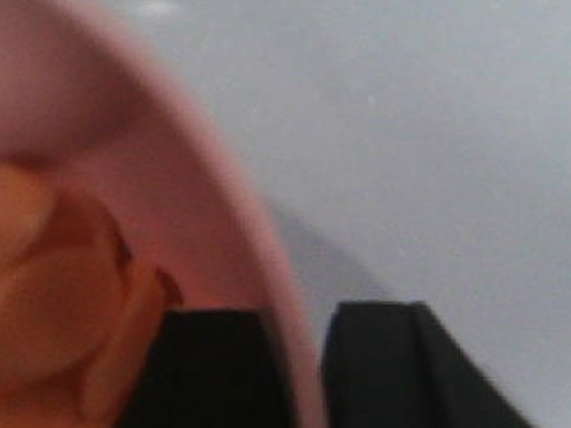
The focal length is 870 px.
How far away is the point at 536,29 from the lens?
0.14 meters

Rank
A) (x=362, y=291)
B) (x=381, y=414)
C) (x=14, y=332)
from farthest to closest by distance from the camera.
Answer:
(x=362, y=291) > (x=14, y=332) > (x=381, y=414)

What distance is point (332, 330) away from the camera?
10.7 centimetres

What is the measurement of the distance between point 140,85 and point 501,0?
61 millimetres

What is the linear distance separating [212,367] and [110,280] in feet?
0.14

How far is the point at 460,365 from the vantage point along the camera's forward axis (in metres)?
0.10

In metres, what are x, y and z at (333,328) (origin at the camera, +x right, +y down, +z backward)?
(0.006, 0.014, -0.107)

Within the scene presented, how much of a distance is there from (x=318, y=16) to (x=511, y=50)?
0.03 meters

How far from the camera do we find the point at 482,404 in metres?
0.09

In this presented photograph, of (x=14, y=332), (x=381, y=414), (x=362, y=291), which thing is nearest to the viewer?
(x=381, y=414)

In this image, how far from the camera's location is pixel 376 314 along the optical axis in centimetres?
11.0

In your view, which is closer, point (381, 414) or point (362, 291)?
point (381, 414)

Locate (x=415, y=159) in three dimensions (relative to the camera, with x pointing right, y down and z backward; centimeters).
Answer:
(2.2, -0.9, -14.8)

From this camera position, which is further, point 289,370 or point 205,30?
point 205,30

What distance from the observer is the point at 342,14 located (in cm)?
14.7

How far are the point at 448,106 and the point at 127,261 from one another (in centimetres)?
5.9

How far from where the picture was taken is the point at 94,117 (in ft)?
0.44

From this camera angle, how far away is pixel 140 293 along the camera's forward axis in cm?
13.5

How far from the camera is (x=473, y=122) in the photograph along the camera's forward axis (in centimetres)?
14.5

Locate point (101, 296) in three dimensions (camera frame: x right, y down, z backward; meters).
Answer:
(-0.028, 0.013, -0.134)

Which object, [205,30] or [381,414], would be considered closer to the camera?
[381,414]

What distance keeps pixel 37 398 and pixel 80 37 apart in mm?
56
